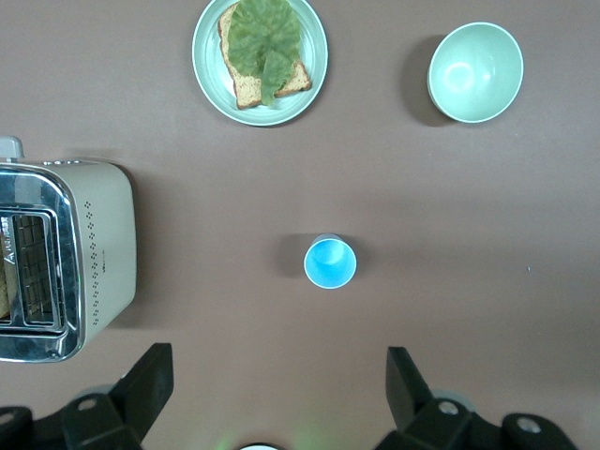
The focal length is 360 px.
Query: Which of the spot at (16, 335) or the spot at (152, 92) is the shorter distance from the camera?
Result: the spot at (16, 335)
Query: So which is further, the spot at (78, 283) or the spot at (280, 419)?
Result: the spot at (280, 419)
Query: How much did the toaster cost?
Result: The photo can't show what the toaster cost, so I can't tell.
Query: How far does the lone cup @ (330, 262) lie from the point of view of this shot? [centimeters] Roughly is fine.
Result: approx. 61 centimeters
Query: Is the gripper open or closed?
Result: The gripper is open, with its two black fingers spread wide apart.
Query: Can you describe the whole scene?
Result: A light greyish-brown surface is seen from above, with a toaster at the left and a small blue cup near the middle. At the top are a pale green plate holding bread with a green leaf on it, and an empty pale green bowl to its right. Two black gripper fingers reach in from the bottom, with part of a round white item between them at the edge.
